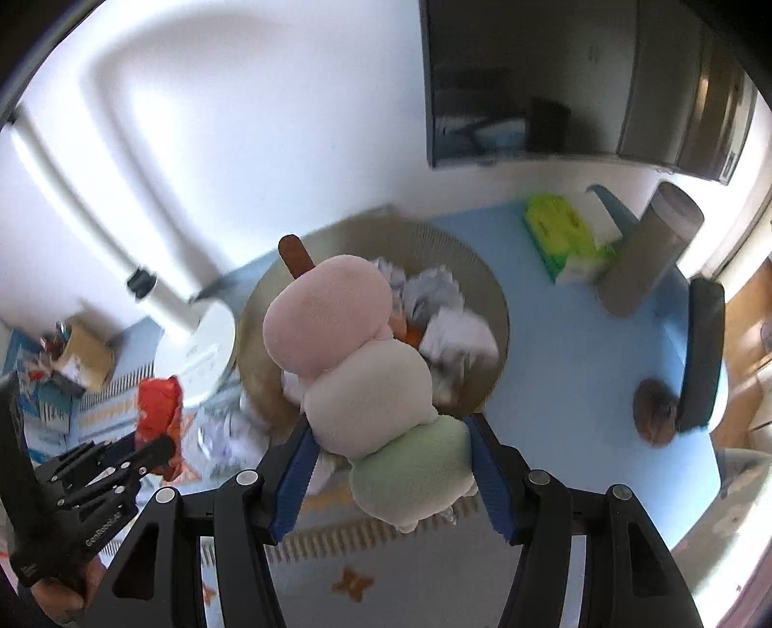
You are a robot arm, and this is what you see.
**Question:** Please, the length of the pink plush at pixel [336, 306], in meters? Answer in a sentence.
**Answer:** Tip to tip, the pink plush at pixel [336, 306] measures about 0.055 m.

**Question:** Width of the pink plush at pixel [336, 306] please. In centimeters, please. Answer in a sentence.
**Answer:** The pink plush at pixel [336, 306] is roughly 3.6 cm across.

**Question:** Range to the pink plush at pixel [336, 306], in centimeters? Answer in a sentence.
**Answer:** Looking through the camera, the pink plush at pixel [336, 306] is about 10.7 cm away.

